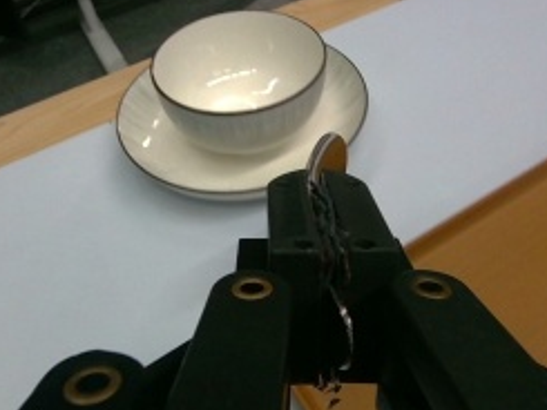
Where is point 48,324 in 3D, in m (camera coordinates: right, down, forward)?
(-0.132, 0.070, 0.281)

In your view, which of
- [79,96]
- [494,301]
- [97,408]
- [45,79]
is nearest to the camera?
[97,408]

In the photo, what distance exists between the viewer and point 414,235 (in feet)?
0.986

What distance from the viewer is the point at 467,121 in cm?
36.0

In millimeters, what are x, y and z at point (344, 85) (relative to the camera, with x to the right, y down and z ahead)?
(53, -89, 359)

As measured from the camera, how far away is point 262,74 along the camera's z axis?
354mm

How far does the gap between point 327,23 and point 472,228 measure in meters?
0.292

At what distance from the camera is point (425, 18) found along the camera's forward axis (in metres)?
0.450

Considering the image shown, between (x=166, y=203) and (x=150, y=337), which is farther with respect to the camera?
(x=166, y=203)

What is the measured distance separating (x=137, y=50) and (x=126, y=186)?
1.352 m

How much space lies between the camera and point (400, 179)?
12.98 inches

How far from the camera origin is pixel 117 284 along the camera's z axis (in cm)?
29.5

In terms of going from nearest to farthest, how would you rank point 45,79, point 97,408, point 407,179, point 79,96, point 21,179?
point 97,408 < point 407,179 < point 21,179 < point 79,96 < point 45,79

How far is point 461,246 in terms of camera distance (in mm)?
287

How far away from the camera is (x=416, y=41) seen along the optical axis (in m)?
0.428

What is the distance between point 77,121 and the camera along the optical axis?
1.402ft

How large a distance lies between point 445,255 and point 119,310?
19.3 cm

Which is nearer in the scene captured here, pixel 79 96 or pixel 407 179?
pixel 407 179

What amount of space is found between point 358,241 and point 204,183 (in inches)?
9.80

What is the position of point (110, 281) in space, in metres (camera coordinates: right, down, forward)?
(-0.100, 0.047, 0.296)

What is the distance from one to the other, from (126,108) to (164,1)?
1576 mm

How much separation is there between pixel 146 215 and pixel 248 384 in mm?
284

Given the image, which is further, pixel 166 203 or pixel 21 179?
pixel 21 179
